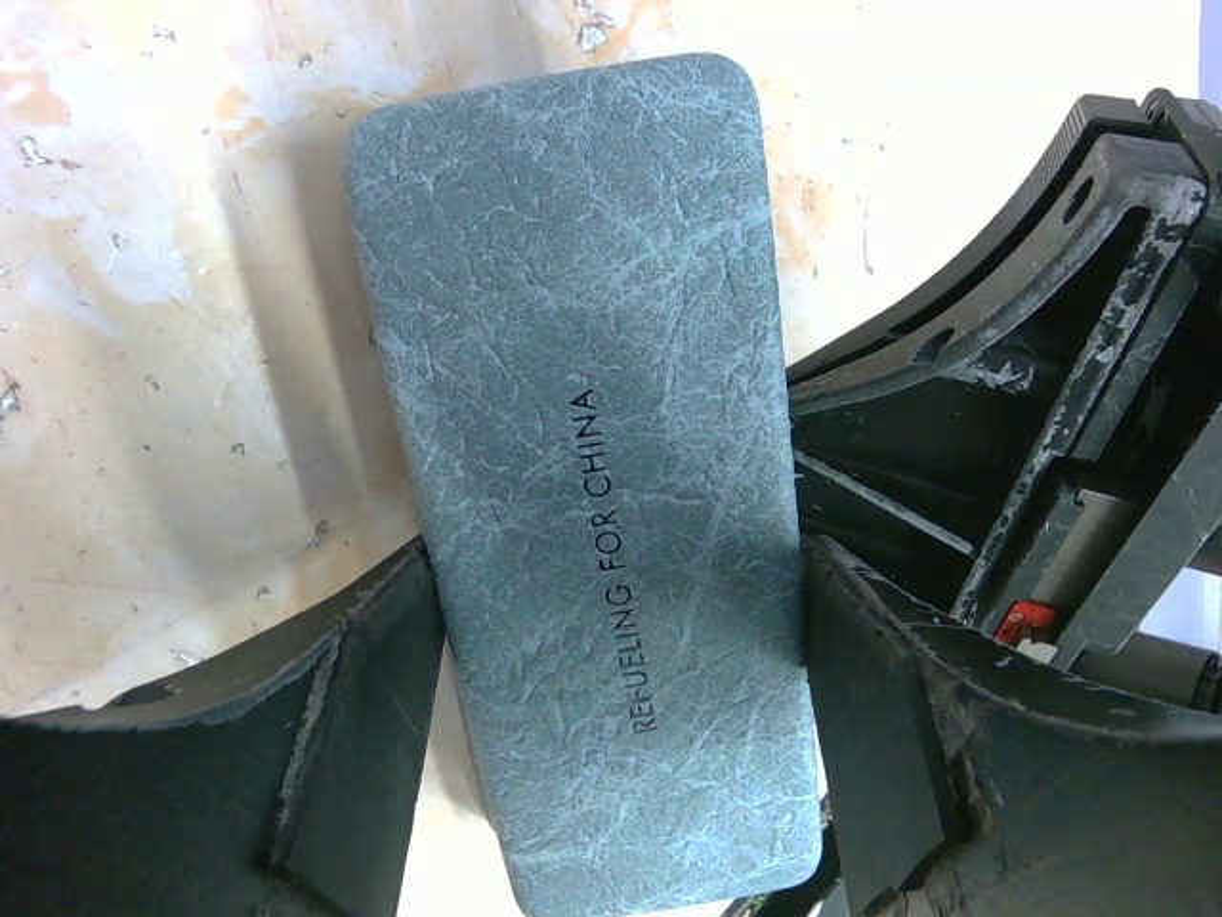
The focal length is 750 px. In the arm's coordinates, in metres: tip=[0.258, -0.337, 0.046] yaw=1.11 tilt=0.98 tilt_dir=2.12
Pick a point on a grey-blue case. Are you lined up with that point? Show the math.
Grey-blue case: at (566, 230)
Going straight down, the gripper lands at: (625, 555)
Error right in the image ≈ -0.025 m
Error up in the image ≈ 0.058 m
Image right, in the arm's axes = (cos(yaw), sin(yaw)) = (cos(1.11), sin(1.11)) = (0.445, 0.896)
Image up, in the arm's axes = (-sin(yaw), cos(yaw)) = (-0.896, 0.445)
Move = error right × image right + error up × image up = -0.025 × (0.445, 0.896) + 0.058 × (-0.896, 0.445) = (-0.063, 0.003) m
Target = tip + move = (0.258, -0.337) + (-0.063, 0.003) = (0.195, -0.334) m
Length of the move = √((-0.063)² + 0.003²) = 0.063 m
Lined up (within 0.02 m)? 0.063 ≥ 0.02, so no
